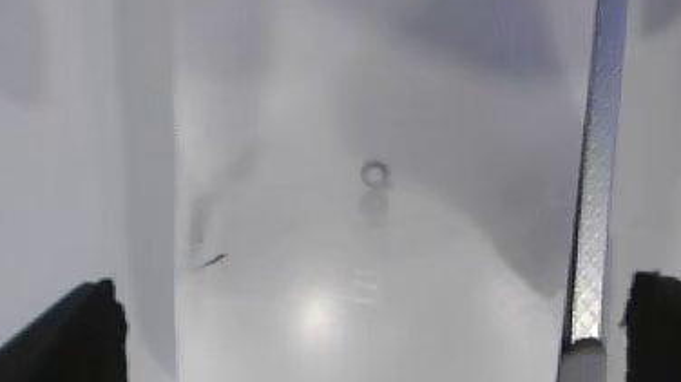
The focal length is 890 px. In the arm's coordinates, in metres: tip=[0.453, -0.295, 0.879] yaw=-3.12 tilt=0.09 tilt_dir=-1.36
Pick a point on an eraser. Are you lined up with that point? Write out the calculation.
Eraser: pixel (386, 147)
Where the gripper would land: (372, 281)
Offset right in the image ≈ 0.001 m
Offset up in the image ≈ 0.021 m
Image right, in the arm's axes = (cos(yaw), sin(yaw)) = (cos(-3.12), sin(-3.12)) = (-1.000, -0.022)
Image up, in the arm's axes = (-sin(yaw), cos(yaw)) = (0.022, -1.000)
Move = offset right × image right + offset up × image up = 0.001 × (-1.000, -0.022) + 0.021 × (0.022, -1.000) = (-0.001, -0.021) m
New position = tip + move = (0.453, -0.295) + (-0.001, -0.021) = (0.452, -0.316) m
Length of the move = √((-0.001)² + (-0.021)²) = 0.021 m
Lined up (within 0.02 m)? 0.021 ≥ 0.02, so no
